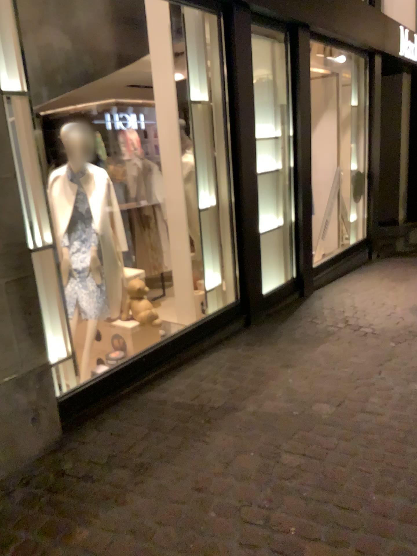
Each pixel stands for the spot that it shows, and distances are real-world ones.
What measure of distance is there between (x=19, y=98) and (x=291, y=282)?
130 inches

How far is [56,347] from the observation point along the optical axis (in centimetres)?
234

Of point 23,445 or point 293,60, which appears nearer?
point 23,445

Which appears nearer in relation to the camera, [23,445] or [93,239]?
[23,445]

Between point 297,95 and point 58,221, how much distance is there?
247cm

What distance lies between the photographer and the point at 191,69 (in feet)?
12.1

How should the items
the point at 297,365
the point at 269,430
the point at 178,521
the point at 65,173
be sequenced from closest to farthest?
1. the point at 178,521
2. the point at 269,430
3. the point at 297,365
4. the point at 65,173

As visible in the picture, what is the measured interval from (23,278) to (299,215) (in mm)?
3064

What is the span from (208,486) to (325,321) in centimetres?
225

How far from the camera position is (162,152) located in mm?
4020

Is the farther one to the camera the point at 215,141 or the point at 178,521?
the point at 215,141

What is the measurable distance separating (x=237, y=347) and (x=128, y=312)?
89cm

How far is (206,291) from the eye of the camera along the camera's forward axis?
4184 mm

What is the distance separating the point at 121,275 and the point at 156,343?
2.17ft

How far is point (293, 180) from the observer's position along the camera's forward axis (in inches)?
178

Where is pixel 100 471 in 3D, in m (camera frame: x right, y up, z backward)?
(-0.50, -0.92, -2.15)

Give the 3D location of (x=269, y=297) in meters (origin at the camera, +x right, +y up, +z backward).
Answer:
(0.58, -0.24, -4.38)

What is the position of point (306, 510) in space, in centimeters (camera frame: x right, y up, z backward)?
(39, -95, -186)

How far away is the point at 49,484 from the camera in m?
2.07

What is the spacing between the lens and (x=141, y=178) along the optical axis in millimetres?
4711

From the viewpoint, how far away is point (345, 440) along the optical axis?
90.7 inches

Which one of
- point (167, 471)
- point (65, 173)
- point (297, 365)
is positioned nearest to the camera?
point (167, 471)

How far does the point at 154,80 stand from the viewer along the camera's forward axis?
3.95 metres
